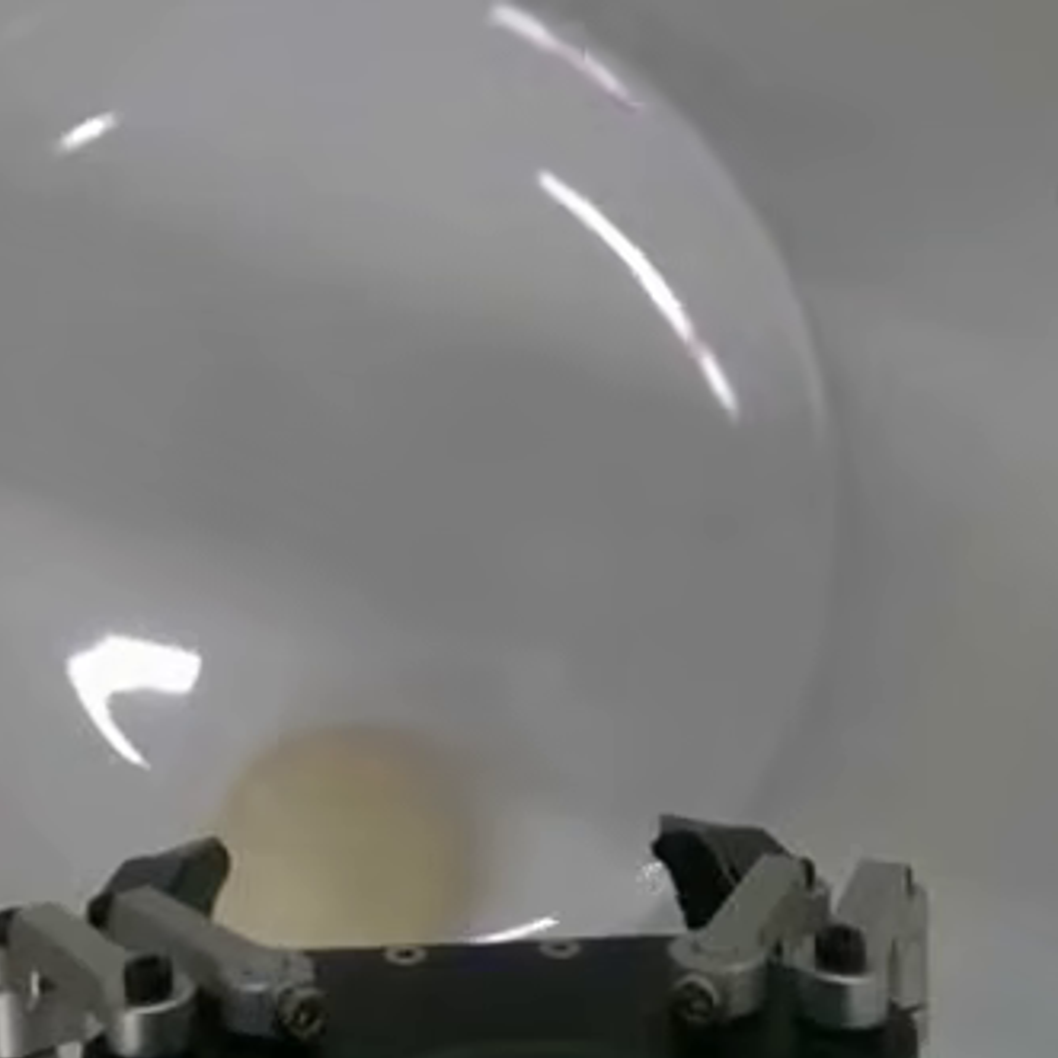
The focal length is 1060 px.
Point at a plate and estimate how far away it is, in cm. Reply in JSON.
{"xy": [289, 417], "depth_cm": 32.1}
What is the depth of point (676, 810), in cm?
33.2
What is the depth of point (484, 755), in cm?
33.0
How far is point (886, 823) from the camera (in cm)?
34.3
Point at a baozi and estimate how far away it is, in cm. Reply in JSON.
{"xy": [356, 826], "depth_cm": 32.1}
